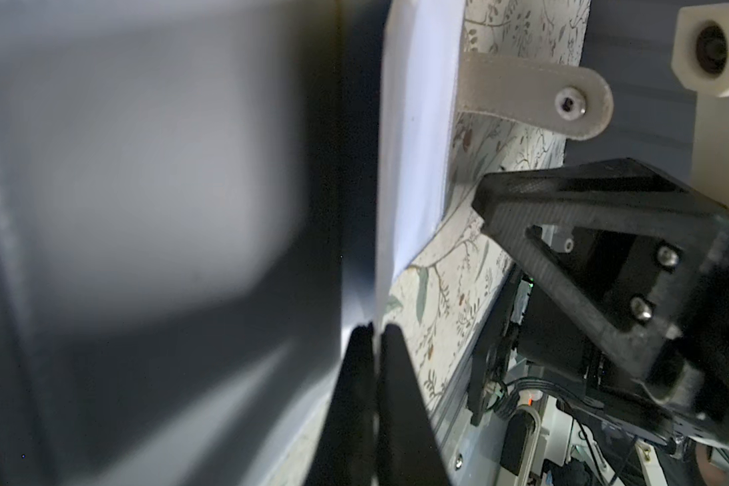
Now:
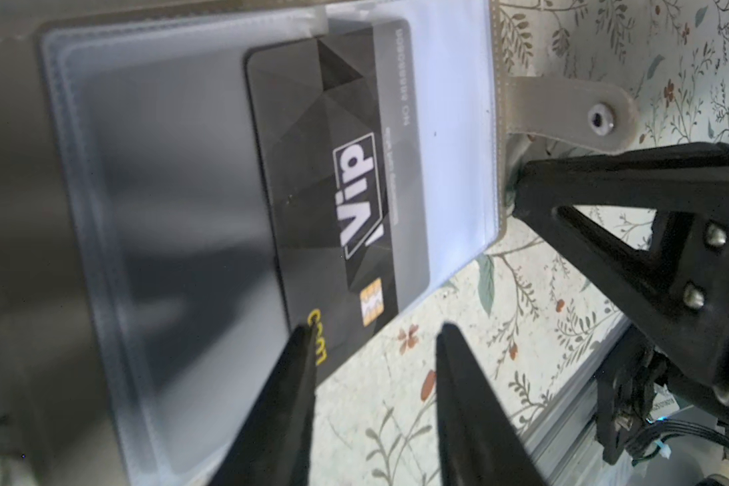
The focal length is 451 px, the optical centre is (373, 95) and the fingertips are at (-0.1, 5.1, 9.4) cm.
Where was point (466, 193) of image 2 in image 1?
[425, 187]
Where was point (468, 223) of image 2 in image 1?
[422, 219]
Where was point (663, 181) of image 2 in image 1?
[626, 206]
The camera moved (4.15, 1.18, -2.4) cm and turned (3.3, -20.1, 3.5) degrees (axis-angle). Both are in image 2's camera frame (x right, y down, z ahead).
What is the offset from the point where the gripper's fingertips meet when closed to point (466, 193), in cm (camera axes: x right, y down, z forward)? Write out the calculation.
Same point in image 1: (425, 187)
Lens distortion: small
Without the rotation = (425, 187) rotated by (-3.3, 20.1, -3.5) degrees = (609, 218)
Parallax in x = 609 - 466 = 143 px
Pixels from centre = 609 - 373 = 236 px
Depth = (focal length × move right - pixels from centre × move ahead) / parallax = (451 × 4.15 - 236 × (-2.4)) / 143 = (1871.65 - (-566.4)) / 143 = 2438.05 / 143 = 17.0 cm
Right of the camera ≈ 3.6 cm
Down from the camera ≈ 3.5 cm
Offset = (right, down, depth) - fingertips = (3.6, 3.5, 17.0) - (-0.1, 5.1, 9.4) = (3.7, -1.6, 7.6) cm
Is that point where the fingertips would close? no
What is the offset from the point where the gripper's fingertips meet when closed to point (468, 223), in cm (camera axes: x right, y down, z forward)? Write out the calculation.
Same point in image 1: (422, 219)
Lens distortion: small
Without the rotation = (422, 219) rotated by (-3.3, 20.1, -3.5) degrees = (608, 255)
Parallax in x = 608 - 468 = 140 px
Pixels from centre = 608 - 373 = 235 px
Depth = (focal length × move right - pixels from centre × move ahead) / parallax = (451 × 4.15 - 235 × (-2.4)) / 140 = (1871.65 - (-564)) / 140 = 2435.65 / 140 = 17.4 cm
Right of the camera ≈ 3.7 cm
Down from the camera ≈ 4.6 cm
Offset = (right, down, depth) - fingertips = (3.7, 4.6, 17.4) - (-0.1, 5.1, 9.4) = (3.8, -0.5, 8.0) cm
Is that point where the fingertips would close? no
